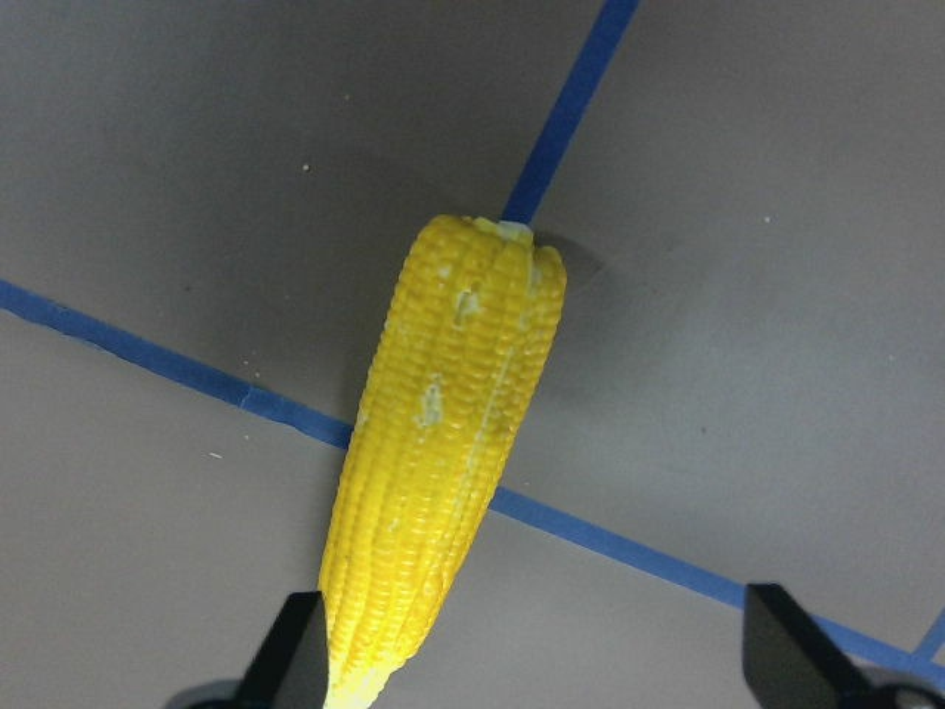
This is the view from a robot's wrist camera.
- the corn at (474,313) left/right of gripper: Left
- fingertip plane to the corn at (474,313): 4 cm
